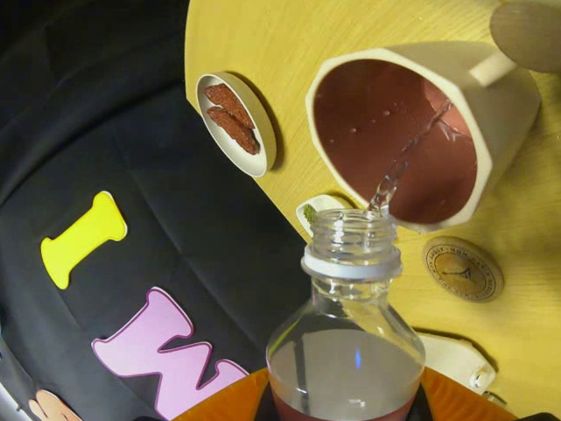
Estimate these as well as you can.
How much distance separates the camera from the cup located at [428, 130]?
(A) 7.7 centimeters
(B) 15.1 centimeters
(B) 15.1 centimeters
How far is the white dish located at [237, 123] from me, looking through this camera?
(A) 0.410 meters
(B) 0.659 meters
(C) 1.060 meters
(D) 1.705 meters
(A) 0.410 meters
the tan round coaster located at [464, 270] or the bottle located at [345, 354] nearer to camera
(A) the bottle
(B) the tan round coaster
(A) the bottle
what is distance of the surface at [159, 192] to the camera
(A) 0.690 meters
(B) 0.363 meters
(A) 0.690 meters
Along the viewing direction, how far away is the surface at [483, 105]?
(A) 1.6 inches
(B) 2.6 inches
(B) 2.6 inches
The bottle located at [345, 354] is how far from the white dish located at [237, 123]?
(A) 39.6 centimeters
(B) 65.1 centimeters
(A) 39.6 centimeters
